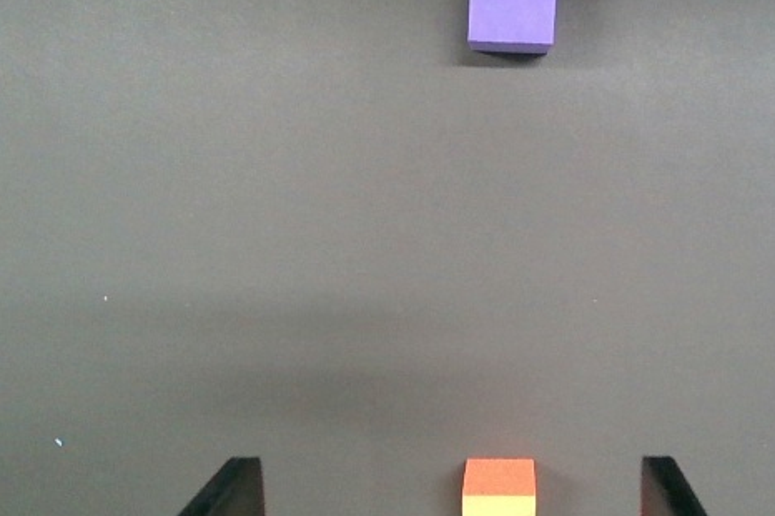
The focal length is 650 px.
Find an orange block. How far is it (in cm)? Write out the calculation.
Pixel: (498, 483)
Edges: (463, 511), (534, 511)
Apparent size = 534 - 463 = 71 px
Physical size ≈ 5.8 cm
Depth = focal length * physical size / apparent size = 650 * 5.8 / 71 = 53.1 cm
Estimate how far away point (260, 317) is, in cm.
56.2
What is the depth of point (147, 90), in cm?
53.1
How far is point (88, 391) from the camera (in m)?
0.582
